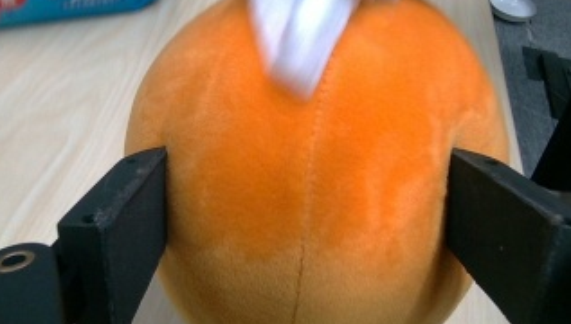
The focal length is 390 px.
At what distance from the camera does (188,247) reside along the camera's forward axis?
3.22 inches

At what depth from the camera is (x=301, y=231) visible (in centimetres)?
7.3

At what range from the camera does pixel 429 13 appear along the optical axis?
0.312 feet

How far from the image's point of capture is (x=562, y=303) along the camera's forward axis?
0.219 ft

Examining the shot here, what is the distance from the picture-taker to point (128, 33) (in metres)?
0.24

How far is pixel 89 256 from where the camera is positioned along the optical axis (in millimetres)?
62

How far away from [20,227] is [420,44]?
172mm

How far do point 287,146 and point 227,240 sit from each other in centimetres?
2.2

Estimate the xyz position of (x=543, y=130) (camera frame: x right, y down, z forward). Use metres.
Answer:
(0.767, -0.095, 1.188)

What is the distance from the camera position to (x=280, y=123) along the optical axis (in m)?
0.07

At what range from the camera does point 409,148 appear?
7.9 centimetres

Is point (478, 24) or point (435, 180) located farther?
point (478, 24)

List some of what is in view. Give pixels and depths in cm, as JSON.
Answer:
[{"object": "ball", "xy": [312, 200], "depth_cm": 7.3}]

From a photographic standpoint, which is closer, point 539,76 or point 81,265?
point 81,265

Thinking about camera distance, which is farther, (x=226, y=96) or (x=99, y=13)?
(x=99, y=13)

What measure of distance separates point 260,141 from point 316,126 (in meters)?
0.01

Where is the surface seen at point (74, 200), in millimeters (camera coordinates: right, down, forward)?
(-95, 17, 173)

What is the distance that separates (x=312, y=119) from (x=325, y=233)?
2.1 centimetres
